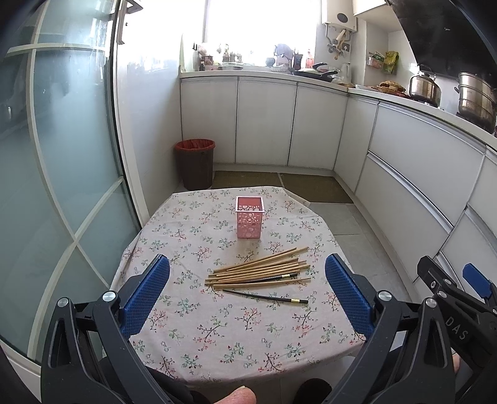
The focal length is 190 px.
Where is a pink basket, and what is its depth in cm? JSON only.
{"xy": [245, 226], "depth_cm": 52.7}
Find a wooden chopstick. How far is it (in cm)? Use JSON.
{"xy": [297, 279], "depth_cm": 43.3}
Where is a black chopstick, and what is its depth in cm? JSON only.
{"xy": [257, 296], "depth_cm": 39.5}
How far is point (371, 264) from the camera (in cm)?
77.3
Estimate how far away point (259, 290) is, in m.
0.41
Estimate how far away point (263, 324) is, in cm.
34.0
